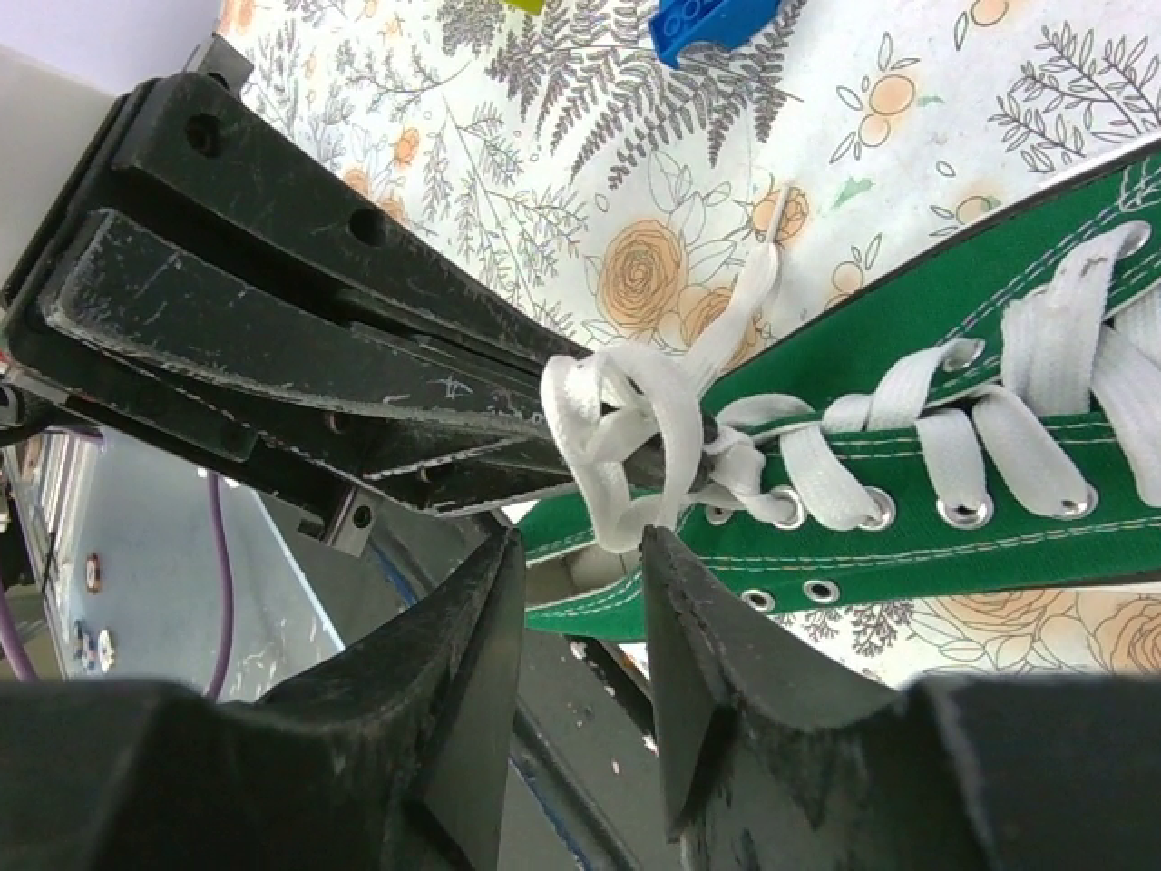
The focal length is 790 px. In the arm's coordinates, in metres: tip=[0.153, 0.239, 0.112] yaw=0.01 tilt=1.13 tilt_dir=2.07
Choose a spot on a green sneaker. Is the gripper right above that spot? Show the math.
Green sneaker: at (1051, 418)
Where the gripper would land: (622, 537)
Error right in the picture ≈ 0.067 m
Error up in the picture ≈ 0.022 m
Picture right, in the arm's axes = (cos(yaw), sin(yaw)) = (cos(0.01), sin(0.01)) = (1.000, 0.010)
Picture up, in the arm's axes = (-sin(yaw), cos(yaw)) = (-0.010, 1.000)
Move = error right * picture right + error up * picture up = 0.067 * (1.000, 0.010) + 0.022 * (-0.010, 1.000) = (0.067, 0.023) m
New position = tip + move = (0.153, 0.239) + (0.067, 0.023) = (0.220, 0.262) m
Length of the move = sqrt(0.067^2 + 0.023^2) = 0.071 m
Lined up (within 0.02 m)? 0.071 >= 0.02, so no
